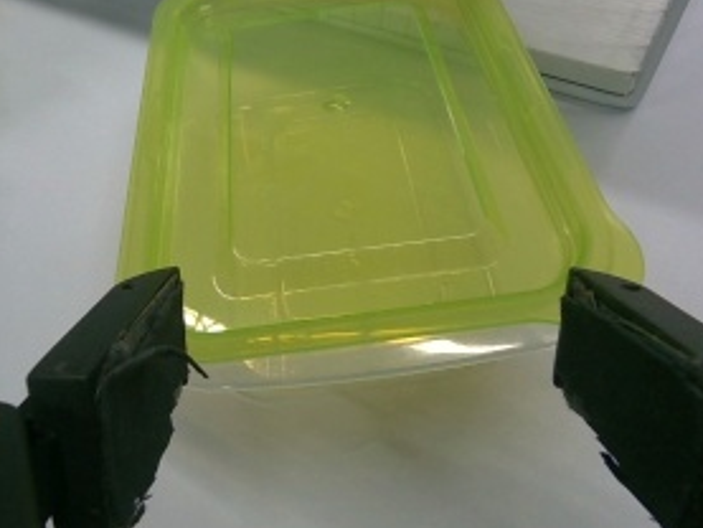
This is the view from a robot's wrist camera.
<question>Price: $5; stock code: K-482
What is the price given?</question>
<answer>$5</answer>
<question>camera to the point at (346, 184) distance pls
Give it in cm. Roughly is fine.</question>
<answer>20</answer>
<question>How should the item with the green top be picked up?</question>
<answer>Grip it gently by its sides and keep it level so the plastic doesn't get squashed and the lid stays on.</answer>
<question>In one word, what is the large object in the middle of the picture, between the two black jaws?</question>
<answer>Container</answer>
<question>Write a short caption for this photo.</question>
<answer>A robot gripper reaches toward a clear plastic container with a translucent green lid on a white surface.</answer>
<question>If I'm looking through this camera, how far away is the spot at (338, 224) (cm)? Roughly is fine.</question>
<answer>19</answer>
